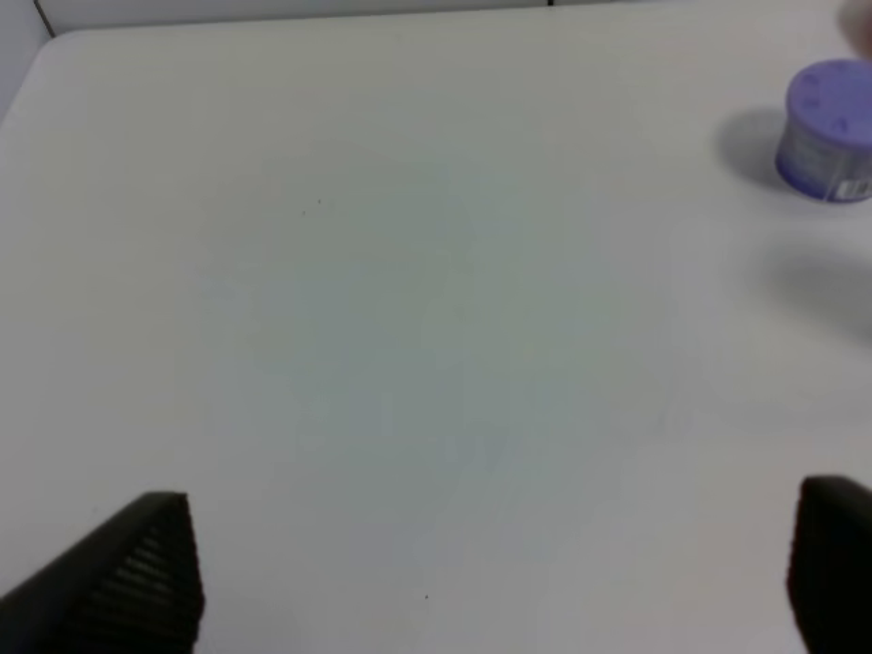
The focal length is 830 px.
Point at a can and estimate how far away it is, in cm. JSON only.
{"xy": [824, 150], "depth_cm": 47.5}
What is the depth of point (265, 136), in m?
0.584
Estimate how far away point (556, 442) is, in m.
0.406
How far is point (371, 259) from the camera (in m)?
0.498
